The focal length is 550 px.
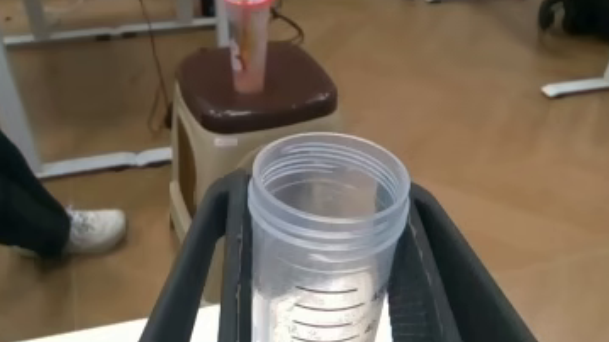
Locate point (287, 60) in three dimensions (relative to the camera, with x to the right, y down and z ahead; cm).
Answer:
(-3.7, -22.6, 115.8)

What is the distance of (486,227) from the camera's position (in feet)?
4.832

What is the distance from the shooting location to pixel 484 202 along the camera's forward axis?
61.30 inches

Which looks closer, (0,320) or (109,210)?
(0,320)

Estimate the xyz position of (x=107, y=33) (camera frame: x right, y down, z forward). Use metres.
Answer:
(-0.833, -0.580, 2.331)

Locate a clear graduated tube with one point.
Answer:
(319, 297)

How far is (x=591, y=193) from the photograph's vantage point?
1617 millimetres

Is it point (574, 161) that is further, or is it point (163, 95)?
point (163, 95)

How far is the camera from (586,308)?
1275 millimetres

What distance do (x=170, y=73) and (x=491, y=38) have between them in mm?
1345

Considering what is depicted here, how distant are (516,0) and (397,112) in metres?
1.249

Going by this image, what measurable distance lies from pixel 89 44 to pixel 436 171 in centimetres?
150.3

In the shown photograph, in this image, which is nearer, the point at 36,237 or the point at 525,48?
the point at 36,237

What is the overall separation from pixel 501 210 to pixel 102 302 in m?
1.066

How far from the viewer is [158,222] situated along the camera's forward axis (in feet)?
4.715

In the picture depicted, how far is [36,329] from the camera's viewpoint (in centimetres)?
114.7

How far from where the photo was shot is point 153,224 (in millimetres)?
1430

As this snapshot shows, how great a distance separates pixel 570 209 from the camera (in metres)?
1.557
